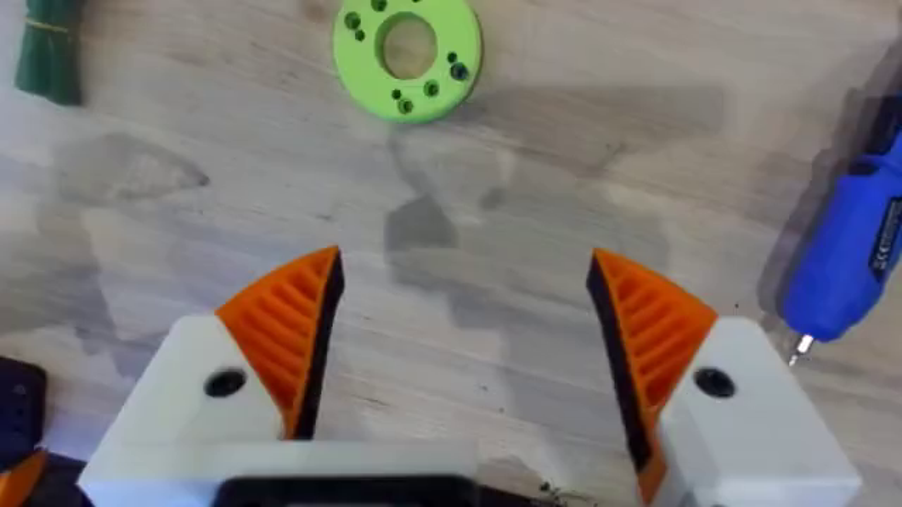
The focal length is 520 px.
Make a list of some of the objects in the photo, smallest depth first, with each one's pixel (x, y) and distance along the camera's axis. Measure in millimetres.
- green round plastic flange: [361, 26]; 306 mm
- blue electric screwdriver: [846, 266]; 312 mm
- dark green bundle: [47, 68]; 316 mm
- black plastic part: [23, 386]; 374 mm

